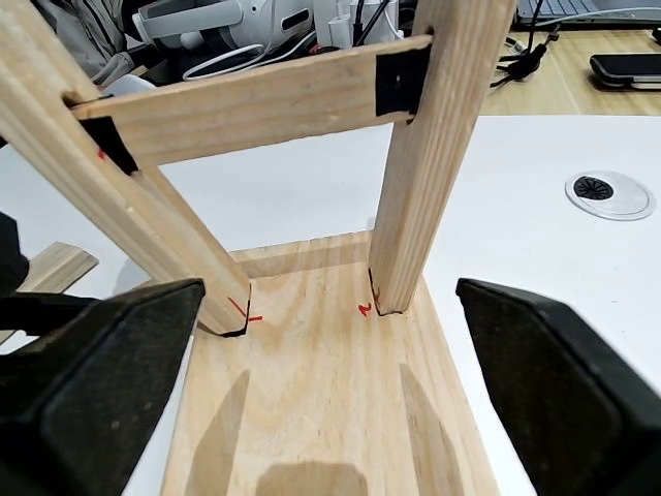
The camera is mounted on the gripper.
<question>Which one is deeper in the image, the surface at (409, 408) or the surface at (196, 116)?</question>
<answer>surface at (409, 408)</answer>
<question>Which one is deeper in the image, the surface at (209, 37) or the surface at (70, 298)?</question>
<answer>surface at (209, 37)</answer>
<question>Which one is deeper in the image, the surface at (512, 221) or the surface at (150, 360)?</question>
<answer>surface at (512, 221)</answer>
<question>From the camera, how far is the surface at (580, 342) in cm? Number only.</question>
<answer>5.7</answer>
